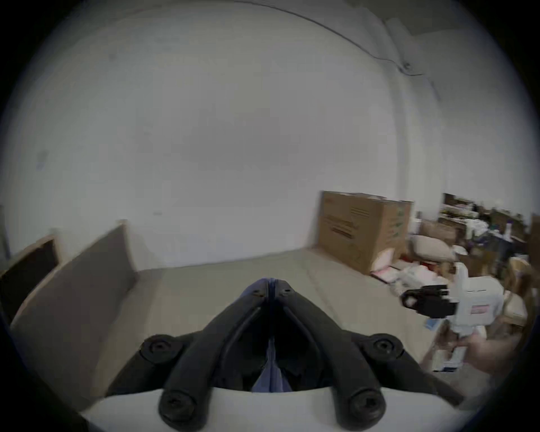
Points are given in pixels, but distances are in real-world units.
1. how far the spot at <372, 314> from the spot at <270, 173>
106.7 cm.
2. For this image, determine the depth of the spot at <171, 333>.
46.2 cm.
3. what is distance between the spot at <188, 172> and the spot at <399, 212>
143.7 cm.
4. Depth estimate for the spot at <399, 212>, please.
87.6 cm.
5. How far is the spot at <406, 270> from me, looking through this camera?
79.7 cm.
